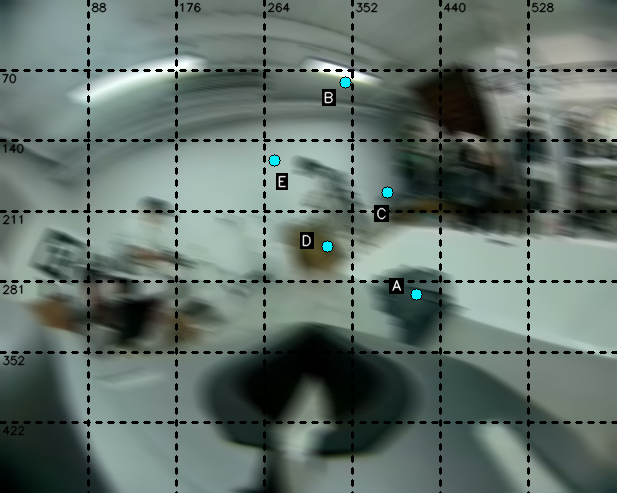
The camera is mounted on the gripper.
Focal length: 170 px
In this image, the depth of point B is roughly 2.32 metres.
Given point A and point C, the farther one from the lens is point C.
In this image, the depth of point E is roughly 2.66 metres.
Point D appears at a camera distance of 2.41 metres.
